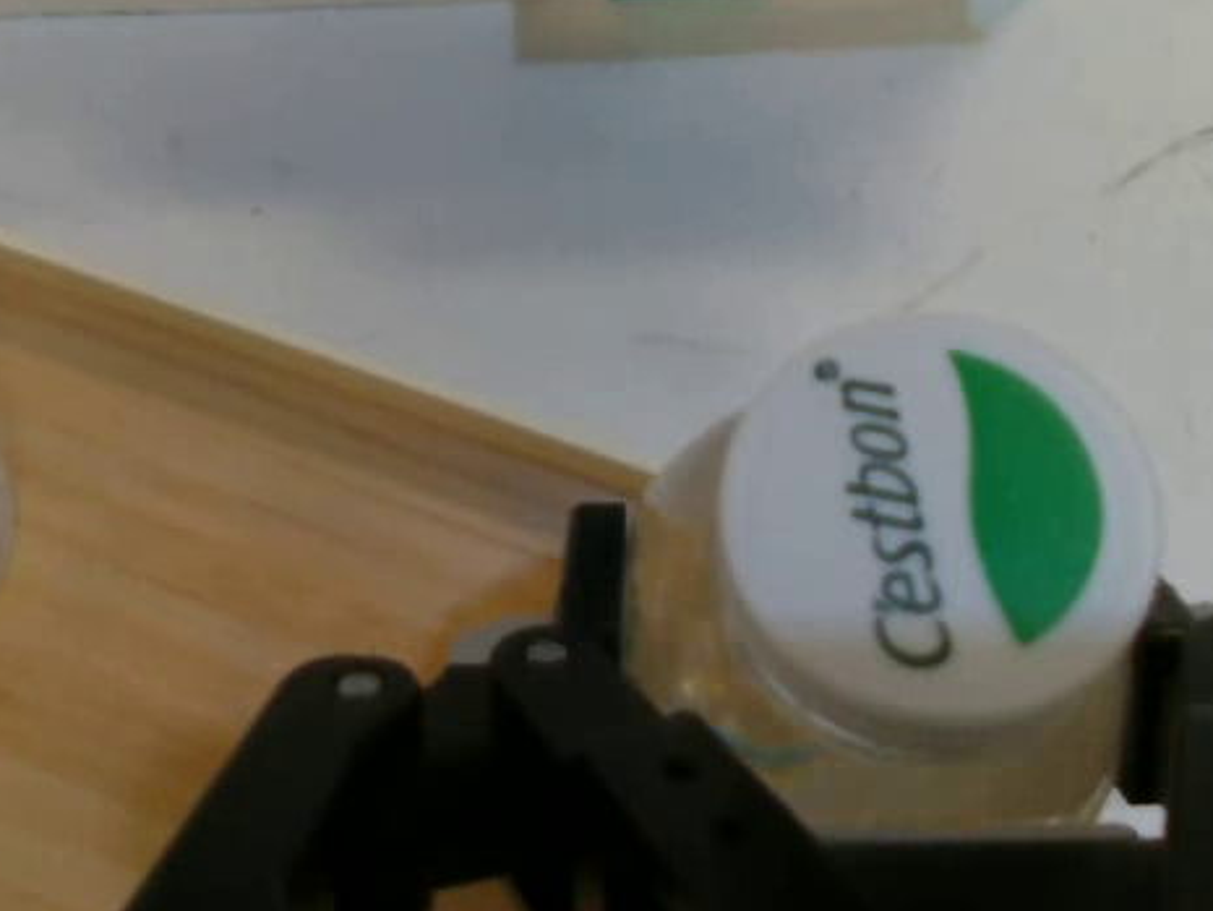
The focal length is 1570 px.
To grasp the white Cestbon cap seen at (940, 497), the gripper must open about 38mm.
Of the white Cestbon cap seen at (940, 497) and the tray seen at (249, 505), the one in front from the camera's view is the white Cestbon cap.
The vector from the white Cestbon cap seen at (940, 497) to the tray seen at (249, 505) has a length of 207mm.
